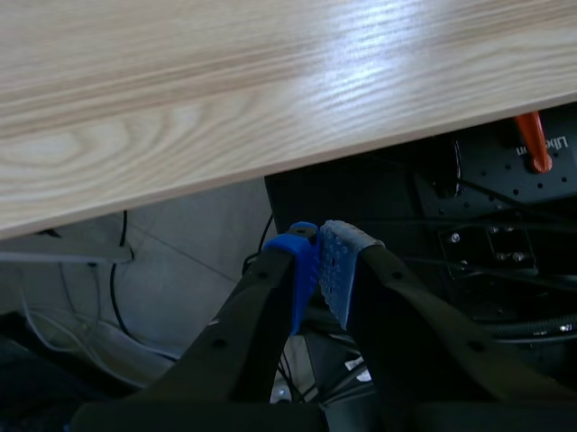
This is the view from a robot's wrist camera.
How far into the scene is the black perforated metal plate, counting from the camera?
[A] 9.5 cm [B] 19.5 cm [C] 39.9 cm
C
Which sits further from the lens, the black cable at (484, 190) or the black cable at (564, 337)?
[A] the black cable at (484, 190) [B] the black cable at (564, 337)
A
